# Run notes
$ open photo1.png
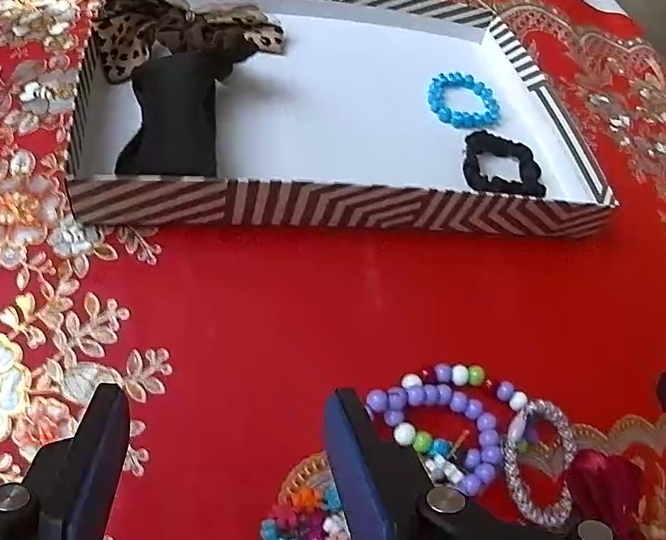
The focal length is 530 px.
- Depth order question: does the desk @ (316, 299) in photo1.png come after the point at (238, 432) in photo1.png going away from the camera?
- yes
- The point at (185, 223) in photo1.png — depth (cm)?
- 25.6 centimeters
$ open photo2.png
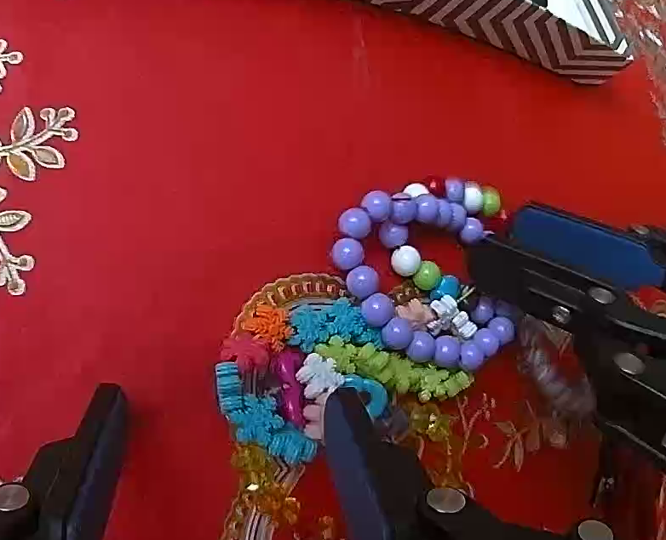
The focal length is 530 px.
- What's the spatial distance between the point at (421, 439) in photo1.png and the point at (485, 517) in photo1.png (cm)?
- 14.9 centimeters
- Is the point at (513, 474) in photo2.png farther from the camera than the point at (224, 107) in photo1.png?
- no
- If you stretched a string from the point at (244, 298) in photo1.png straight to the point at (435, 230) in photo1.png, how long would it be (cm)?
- 12.0 centimeters
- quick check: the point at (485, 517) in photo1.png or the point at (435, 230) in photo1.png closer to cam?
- the point at (485, 517) in photo1.png
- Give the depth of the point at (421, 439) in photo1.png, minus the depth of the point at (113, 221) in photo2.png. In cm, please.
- 8.9 centimeters
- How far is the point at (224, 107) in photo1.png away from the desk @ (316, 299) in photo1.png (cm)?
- 14.3 centimeters
